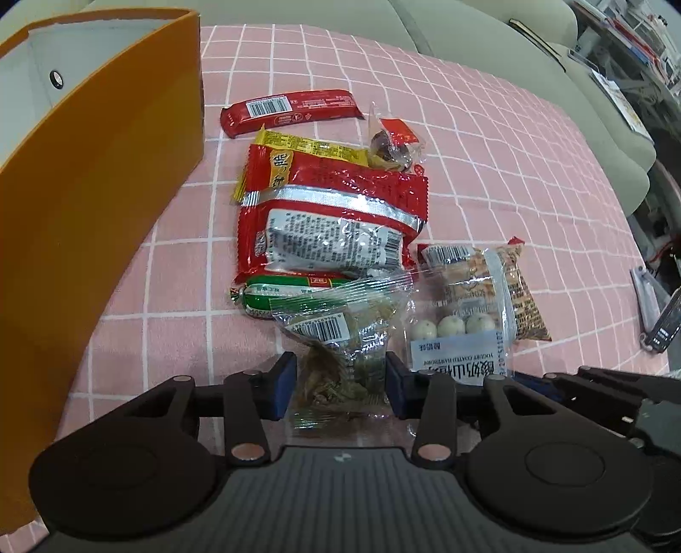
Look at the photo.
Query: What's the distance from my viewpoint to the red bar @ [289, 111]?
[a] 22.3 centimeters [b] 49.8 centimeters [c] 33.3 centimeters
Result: a
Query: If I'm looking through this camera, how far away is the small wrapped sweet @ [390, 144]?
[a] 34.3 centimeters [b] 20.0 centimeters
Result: b
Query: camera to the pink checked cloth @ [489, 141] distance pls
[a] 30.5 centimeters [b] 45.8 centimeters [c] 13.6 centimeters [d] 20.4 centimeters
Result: a
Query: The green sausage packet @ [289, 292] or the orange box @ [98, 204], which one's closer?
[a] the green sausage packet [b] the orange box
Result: b
